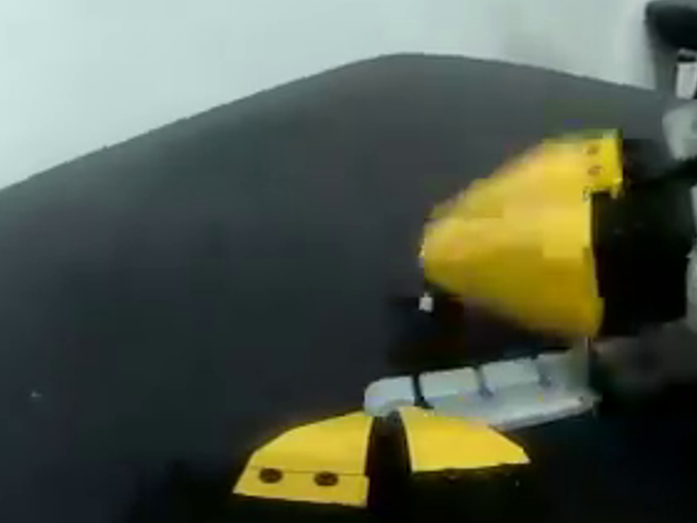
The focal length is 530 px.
What's the z-distance of point (115, 107) from the camera?
Answer: Roughly 369 mm
Point (157, 110) — depth?
Answer: Roughly 391 mm
What distance separates point (422, 335) from the camera?
Answer: Roughly 171 mm
Does point (38, 432) appear deeper in the image than point (420, 234)? (Y/N)
Answer: N
Work out how far point (584, 157) is from the camera's viewpoint.
Answer: Roughly 126 mm
